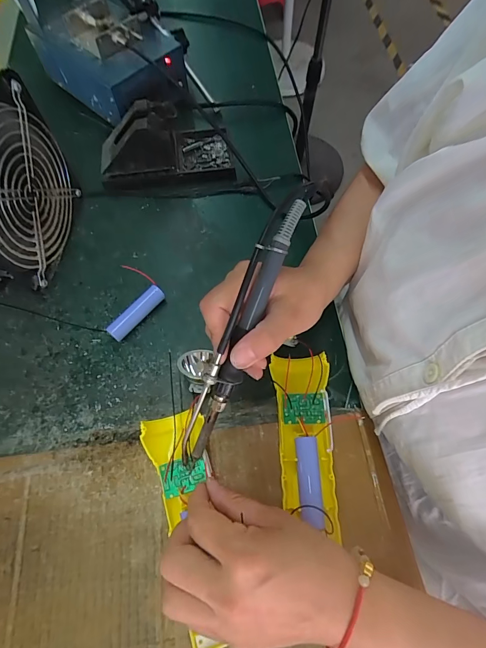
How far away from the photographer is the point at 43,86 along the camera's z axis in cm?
40.3

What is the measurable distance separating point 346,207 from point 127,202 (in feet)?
0.798

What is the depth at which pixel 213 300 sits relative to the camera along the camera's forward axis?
0.247 meters

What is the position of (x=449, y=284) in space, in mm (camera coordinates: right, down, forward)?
(126, -24, 216)

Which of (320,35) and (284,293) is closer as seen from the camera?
(284,293)

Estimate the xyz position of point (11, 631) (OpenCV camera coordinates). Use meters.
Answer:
(-0.163, 0.217, 0.250)

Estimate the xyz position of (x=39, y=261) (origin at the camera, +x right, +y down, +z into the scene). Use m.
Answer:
(-0.194, -0.059, 0.339)

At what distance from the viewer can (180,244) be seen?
39.5cm

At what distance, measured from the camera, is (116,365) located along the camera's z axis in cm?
33.8

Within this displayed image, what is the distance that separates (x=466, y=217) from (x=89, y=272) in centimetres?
33.7

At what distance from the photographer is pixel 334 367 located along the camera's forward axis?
343mm

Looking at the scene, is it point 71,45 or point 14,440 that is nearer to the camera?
point 14,440

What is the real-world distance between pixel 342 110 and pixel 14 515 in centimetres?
128.8

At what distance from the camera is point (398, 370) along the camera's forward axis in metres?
0.249

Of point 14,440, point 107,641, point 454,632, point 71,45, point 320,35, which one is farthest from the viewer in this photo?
point 320,35

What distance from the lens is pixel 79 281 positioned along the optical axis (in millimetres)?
368

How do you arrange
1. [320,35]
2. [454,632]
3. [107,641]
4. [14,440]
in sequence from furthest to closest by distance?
[320,35]
[14,440]
[107,641]
[454,632]

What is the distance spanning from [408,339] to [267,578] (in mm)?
169

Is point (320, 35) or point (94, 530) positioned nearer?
point (94, 530)

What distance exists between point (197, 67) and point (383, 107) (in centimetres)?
41.3

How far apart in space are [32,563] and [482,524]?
31.2 cm

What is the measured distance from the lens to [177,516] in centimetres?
26.2

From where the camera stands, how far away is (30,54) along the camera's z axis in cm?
37.8
